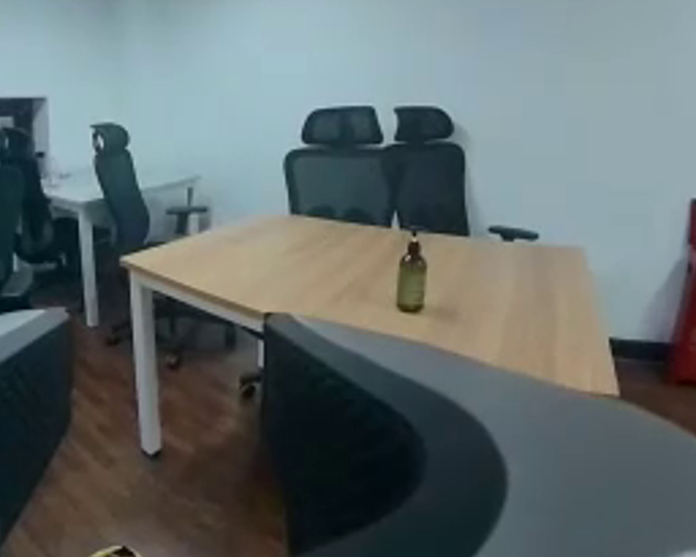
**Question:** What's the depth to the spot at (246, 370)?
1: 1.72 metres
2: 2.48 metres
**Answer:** 1: 1.72 metres

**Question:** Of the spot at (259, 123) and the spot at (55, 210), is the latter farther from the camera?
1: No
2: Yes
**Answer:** 1: No

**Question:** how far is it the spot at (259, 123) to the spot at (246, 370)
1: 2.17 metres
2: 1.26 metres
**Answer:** 2: 1.26 metres

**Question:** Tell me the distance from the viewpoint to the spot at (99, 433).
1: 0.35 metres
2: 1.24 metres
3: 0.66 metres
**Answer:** 2: 1.24 metres

